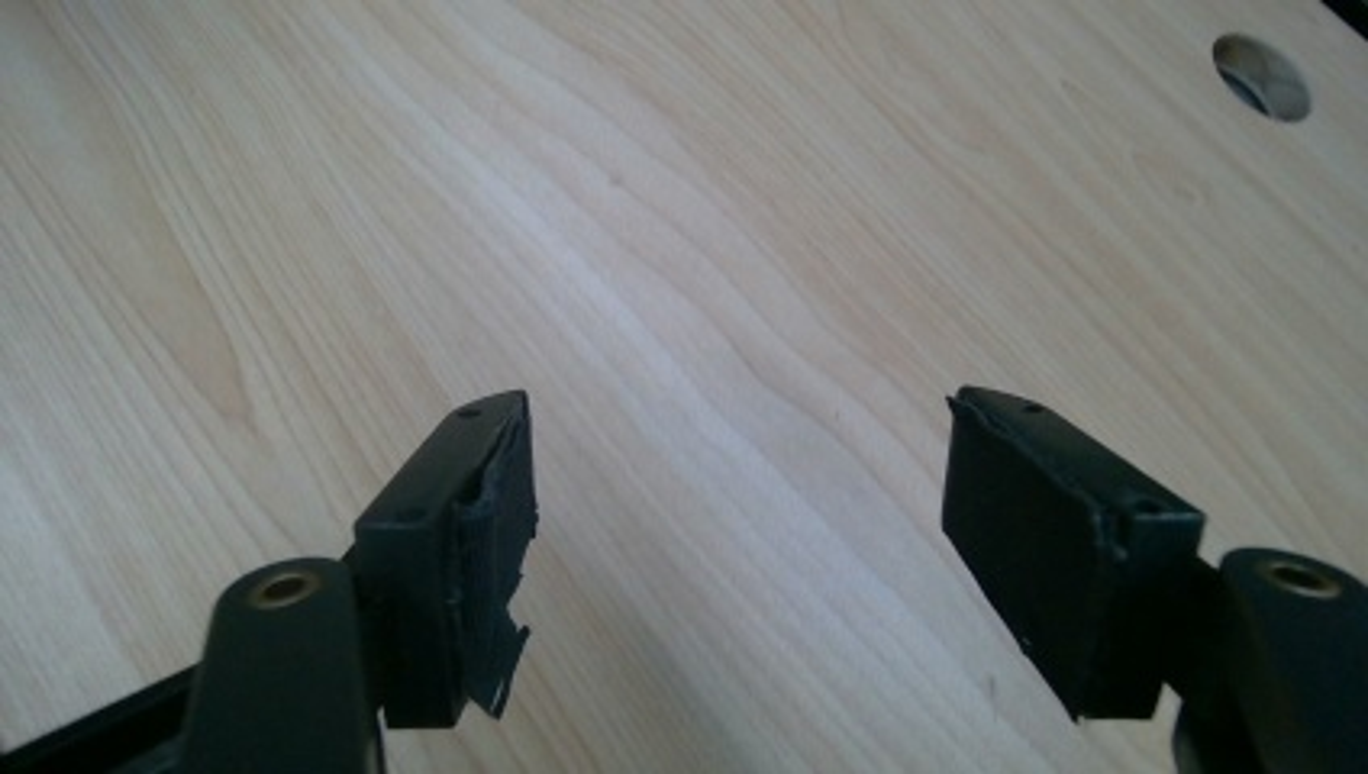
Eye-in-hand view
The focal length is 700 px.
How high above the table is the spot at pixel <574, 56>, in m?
0.000
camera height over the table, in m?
0.164
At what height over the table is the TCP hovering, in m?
0.063
